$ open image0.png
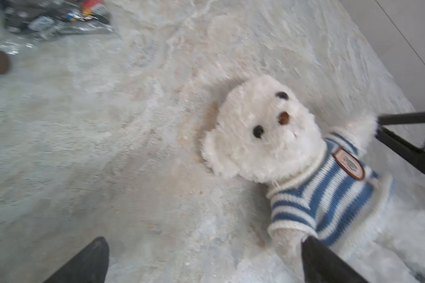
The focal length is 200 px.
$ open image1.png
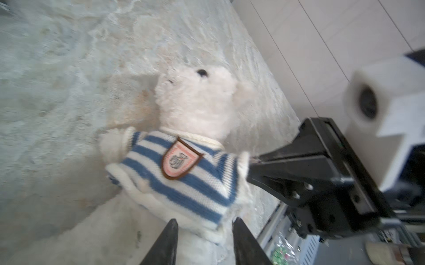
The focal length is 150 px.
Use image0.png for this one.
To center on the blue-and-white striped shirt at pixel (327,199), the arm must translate right.
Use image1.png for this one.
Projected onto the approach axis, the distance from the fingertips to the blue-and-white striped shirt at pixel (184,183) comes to 0.040m.
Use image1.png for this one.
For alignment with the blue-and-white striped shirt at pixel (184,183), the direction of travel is left.
